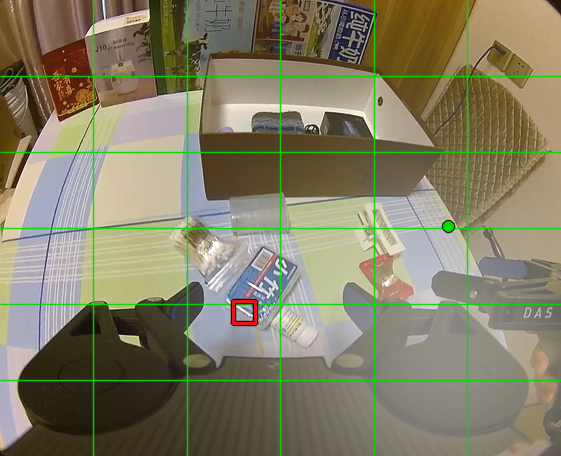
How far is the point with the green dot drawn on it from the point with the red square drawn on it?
0.38 m.
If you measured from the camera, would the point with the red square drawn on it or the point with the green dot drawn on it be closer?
The point with the red square drawn on it.
